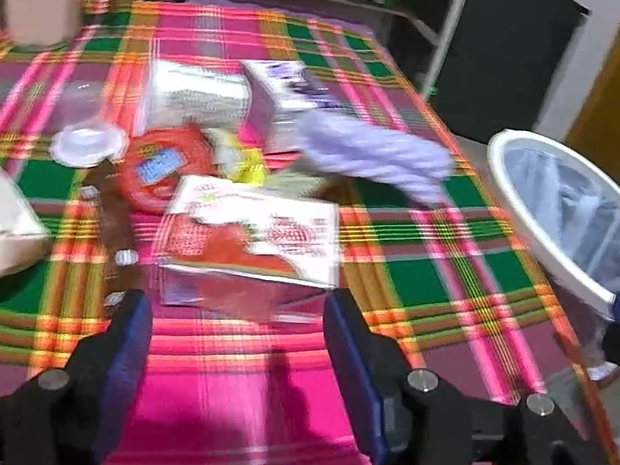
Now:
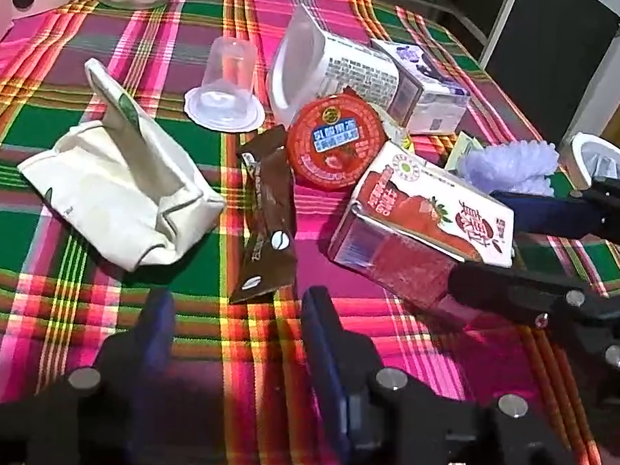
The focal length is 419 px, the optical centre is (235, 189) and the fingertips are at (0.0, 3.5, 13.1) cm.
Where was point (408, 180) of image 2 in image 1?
[212, 209]
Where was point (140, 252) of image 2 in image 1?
out of view
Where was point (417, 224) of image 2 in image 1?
[221, 254]
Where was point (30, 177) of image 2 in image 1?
out of view
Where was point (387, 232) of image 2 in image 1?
[187, 273]
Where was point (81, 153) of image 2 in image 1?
out of view
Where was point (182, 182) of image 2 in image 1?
out of view
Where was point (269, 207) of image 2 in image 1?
[109, 232]
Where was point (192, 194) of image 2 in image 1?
out of view
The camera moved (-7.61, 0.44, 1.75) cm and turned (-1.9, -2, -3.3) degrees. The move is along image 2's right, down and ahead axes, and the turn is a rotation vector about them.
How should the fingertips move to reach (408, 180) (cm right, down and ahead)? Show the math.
In image 1: (212, 209)
Lens distortion: small
Corrected for the turn = (212, 209) rotated by (1.9, 2, 3.3) degrees = (226, 194)
Shift in x = 226 - 408 = -182 px
Pixels from centre = 226 - 235 = -9 px
Depth = (focal length * move right - pixels from centre * move ahead) / shift = (419 * (-7.61) - (-9) * 1.75) / (-182) = (-3188.59 - (-15.75)) / (-182) = -3172.84 / (-182) = 17.4 cm
Right of the camera ≈ 7.7 cm
Down from the camera ≈ -0.4 cm
From the fingertips = (right, down, depth) - fingertips = (7.7, -0.4, 17.4) - (0.0, 3.5, 13.1) = (7.7, -3.9, 4.3) cm
Between the fingers? no
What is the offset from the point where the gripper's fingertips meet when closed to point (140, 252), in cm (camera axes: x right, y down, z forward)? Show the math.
In image 1: out of view, so can't triangulate
Depth by eye ≈ 13.1 cm
Right of the camera = (x - centre x) * depth / focal length = (140 - 235) * 13.1 / 419 = -3.0 cm
Down from the camera = (y - centre y) * depth / focal length = (252 - 189) * 13.1 / 419 = 2.0 cm
From the fingertips = (right, down, depth) - fingertips = (-3.0, 2.0, 13.1) - (0.0, 3.5, 13.1) = (-3.0, -1.5, 0.0) cm
Between the fingers? maybe
